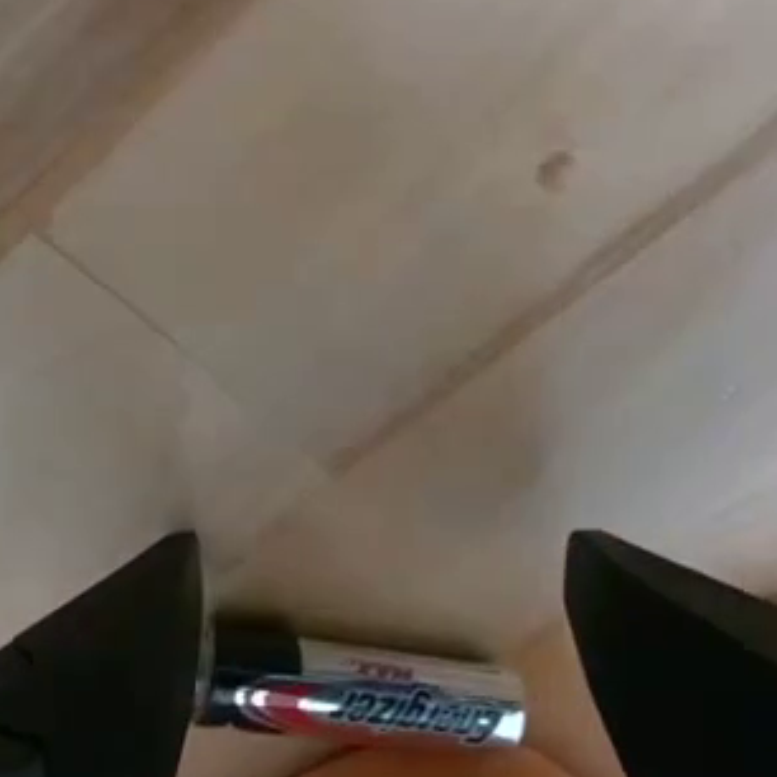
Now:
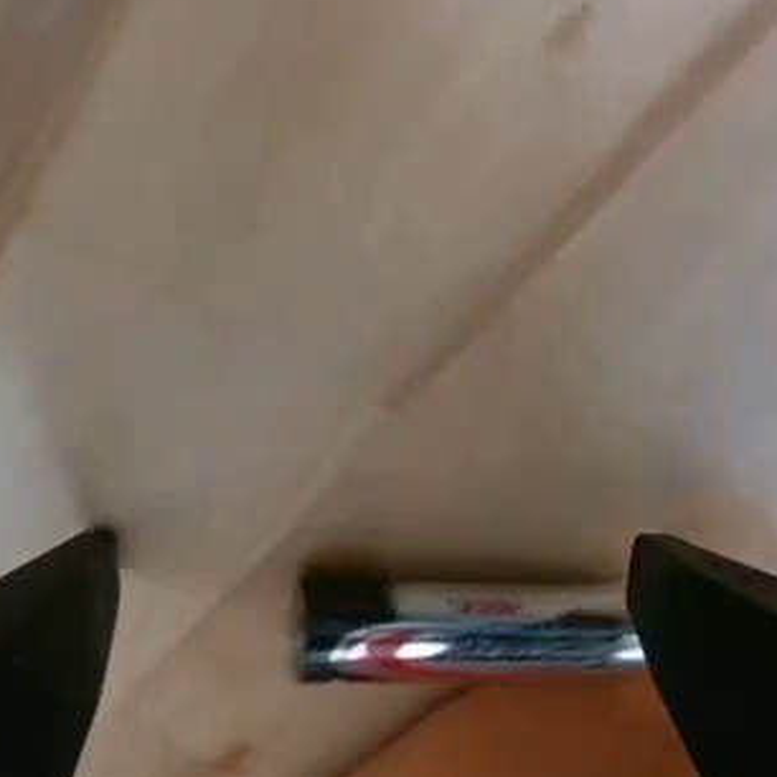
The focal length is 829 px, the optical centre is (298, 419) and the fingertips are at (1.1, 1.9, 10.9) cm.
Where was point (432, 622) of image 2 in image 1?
[331, 679]
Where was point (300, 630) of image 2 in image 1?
[206, 673]
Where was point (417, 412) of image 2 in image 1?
[358, 478]
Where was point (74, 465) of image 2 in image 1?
[9, 480]
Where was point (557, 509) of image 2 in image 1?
[460, 587]
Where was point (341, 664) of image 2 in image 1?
[238, 714]
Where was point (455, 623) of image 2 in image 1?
[353, 682]
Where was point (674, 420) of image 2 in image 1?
[582, 507]
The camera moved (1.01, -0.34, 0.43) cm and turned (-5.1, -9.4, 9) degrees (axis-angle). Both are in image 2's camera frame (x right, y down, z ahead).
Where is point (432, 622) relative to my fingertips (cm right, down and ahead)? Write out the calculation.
In image 1: (331, 679)
Lens distortion: small
With the camera's turn undone = (331, 679) rotated by (5.1, 9.4, -9) degrees = (501, 586)
Shift in x = 501 - 432 = 69 px
Pixels from centre = 501 - 298 = 203 px
Depth = (focal length * move right - pixels from centre * move ahead) / shift = (829 * 1.01 - 203 * 0.43) / 69 = (837.29 - 87.29) / 69 = 750 / 69 = 10.9 cm
Right of the camera = (x - centre x) * depth / focal length = (432 - 298) * 10.9 / 829 = 1.8 cm
Down from the camera = (y - centre y) * depth / focal length = (622 - 419) * 10.9 / 829 = 2.7 cm
Offset = (right, down, depth) - fingertips = (1.8, 2.7, 10.9) - (1.1, 1.9, 10.9) = (0.7, 0.8, 0.0) cm
Would closing now pinch that exact spot? yes
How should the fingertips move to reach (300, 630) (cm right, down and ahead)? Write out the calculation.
In image 1: (206, 673)
Lens distortion: small
With the camera's turn undone = (206, 673) rotated by (5.1, 9.4, -9) degrees = (377, 595)
Shift in x = 377 - 300 = 77 px
Pixels from centre = 377 - 298 = 79 px
Depth = (focal length * move right - pixels from centre * move ahead) / shift = (829 * 1.01 - 79 * 0.43) / 77 = (837.29 - 33.97) / 77 = 803.32 / 77 = 10.4 cm
Right of the camera = (x - centre x) * depth / focal length = (300 - 298) * 10.4 / 829 = 0.0 cm
Down from the camera = (y - centre y) * depth / focal length = (630 - 419) * 10.4 / 829 = 2.6 cm
Offset = (right, down, depth) - fingertips = (0.0, 2.6, 10.4) - (1.1, 1.9, 10.9) = (-1.1, 0.7, -0.5) cm
Would closing now pinch that exact spot? yes
